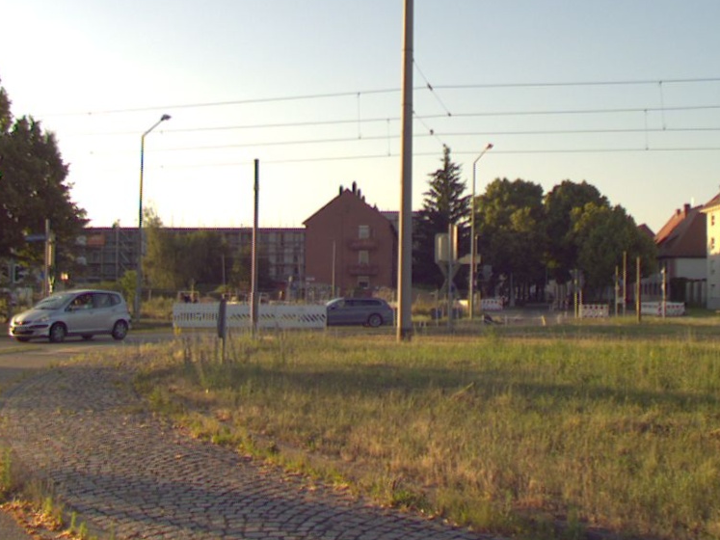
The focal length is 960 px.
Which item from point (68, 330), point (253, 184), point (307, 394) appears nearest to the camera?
point (307, 394)

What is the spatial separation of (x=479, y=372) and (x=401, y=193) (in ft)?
36.8

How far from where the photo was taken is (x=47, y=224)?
5392 centimetres

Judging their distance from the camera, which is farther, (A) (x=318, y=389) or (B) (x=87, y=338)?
(B) (x=87, y=338)

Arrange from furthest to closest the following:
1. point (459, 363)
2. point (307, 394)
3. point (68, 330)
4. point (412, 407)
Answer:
point (68, 330) → point (459, 363) → point (307, 394) → point (412, 407)

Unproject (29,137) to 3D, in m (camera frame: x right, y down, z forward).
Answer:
(-19.18, -7.45, 54.48)

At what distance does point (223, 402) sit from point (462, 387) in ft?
9.14

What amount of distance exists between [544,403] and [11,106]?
51.5 meters

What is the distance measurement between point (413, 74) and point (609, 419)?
16.5 m

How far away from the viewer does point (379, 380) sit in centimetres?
1165

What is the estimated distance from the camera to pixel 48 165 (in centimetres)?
5451

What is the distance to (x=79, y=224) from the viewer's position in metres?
56.6

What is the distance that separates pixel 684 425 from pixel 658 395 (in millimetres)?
1681

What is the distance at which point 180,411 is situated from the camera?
996 centimetres

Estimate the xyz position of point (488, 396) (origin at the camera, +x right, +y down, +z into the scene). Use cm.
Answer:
(131, 128, 1013)

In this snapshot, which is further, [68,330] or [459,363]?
[68,330]

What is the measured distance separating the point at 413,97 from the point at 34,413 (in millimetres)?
14804

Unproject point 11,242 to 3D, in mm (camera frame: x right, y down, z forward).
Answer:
(-19430, -1507, 52313)

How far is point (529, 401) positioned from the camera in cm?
921

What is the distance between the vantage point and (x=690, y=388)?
1022 cm

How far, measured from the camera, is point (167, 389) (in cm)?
1156

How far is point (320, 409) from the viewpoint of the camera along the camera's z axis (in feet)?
30.5
